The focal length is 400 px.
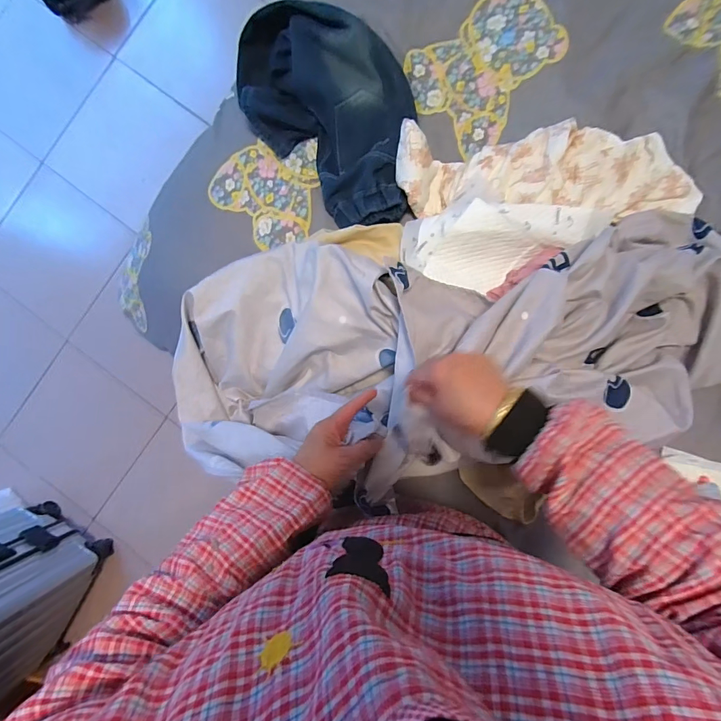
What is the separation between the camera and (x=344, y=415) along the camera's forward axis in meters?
0.442

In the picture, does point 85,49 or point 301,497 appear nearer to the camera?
point 301,497

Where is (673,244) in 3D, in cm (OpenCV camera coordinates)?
(50.3, -18.6, 64.2)

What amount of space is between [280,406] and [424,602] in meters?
0.459

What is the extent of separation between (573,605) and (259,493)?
27.3cm

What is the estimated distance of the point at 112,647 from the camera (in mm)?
275

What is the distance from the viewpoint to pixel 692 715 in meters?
0.148

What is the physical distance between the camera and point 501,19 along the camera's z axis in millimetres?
683

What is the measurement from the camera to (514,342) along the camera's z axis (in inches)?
22.01

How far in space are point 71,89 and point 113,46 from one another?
0.596ft

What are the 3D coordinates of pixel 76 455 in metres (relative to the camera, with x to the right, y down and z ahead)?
(-0.937, 0.317, 1.343)

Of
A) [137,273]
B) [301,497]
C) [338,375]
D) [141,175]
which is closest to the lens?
[301,497]

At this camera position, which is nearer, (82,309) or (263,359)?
(263,359)

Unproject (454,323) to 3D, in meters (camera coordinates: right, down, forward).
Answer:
(0.144, -0.056, 0.613)

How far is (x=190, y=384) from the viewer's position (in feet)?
2.370

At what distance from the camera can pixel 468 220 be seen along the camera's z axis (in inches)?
25.35

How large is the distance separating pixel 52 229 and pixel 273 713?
1.523m

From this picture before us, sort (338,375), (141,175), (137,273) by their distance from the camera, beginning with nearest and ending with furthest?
1. (338,375)
2. (137,273)
3. (141,175)

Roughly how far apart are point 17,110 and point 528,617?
1.763m

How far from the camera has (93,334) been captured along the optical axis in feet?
4.152

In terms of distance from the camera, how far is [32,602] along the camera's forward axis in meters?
0.969

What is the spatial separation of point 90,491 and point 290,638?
4.745 feet
